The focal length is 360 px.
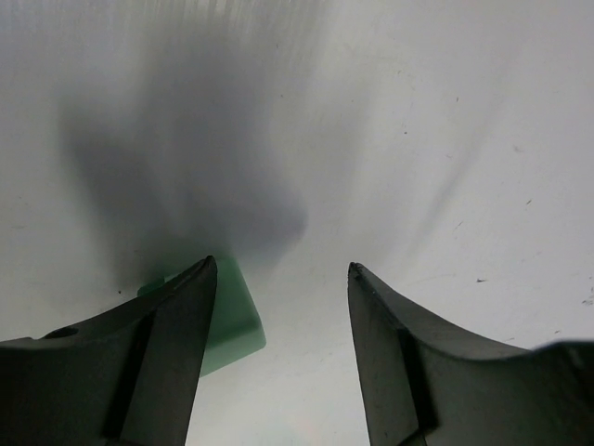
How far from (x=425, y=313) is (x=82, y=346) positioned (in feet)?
0.248

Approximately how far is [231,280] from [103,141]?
7.3 cm

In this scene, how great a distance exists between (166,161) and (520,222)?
0.231m

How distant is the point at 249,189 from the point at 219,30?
0.060 meters

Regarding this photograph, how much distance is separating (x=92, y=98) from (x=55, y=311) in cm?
9.5

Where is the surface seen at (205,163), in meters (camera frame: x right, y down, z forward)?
(-0.035, -0.024, 0.139)

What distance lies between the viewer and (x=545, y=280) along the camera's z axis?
0.315 m

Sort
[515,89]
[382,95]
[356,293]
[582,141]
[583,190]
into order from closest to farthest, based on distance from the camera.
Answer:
[356,293] < [382,95] < [515,89] < [582,141] < [583,190]

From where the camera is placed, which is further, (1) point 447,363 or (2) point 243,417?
(2) point 243,417

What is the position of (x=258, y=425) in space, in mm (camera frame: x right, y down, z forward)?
(-28, 153, 276)

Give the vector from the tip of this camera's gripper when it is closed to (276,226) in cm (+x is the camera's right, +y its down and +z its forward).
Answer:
(-0.3, -1.7, 2.0)

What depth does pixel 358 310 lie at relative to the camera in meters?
0.122

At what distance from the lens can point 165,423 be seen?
9.5 cm

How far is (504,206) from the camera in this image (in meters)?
0.228

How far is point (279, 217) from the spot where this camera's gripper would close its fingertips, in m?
0.028

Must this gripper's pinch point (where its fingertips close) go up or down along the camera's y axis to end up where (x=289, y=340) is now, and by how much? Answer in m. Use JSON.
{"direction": "down", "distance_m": 0.054}

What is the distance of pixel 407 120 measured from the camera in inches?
6.38

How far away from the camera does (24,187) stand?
121 mm

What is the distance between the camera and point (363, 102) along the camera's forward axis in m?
0.149

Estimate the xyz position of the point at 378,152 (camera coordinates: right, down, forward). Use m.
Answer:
(0.038, -0.033, 0.166)

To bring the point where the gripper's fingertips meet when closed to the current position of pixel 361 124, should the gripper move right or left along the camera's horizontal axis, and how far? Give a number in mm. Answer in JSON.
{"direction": "right", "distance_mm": 34}

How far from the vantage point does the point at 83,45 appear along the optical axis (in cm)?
10.5

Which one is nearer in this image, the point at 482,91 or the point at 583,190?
the point at 482,91

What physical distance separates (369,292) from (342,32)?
0.092 metres

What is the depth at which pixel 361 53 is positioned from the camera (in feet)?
0.447

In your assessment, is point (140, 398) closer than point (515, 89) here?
Yes

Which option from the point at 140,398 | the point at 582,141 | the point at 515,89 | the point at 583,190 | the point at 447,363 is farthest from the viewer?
the point at 583,190
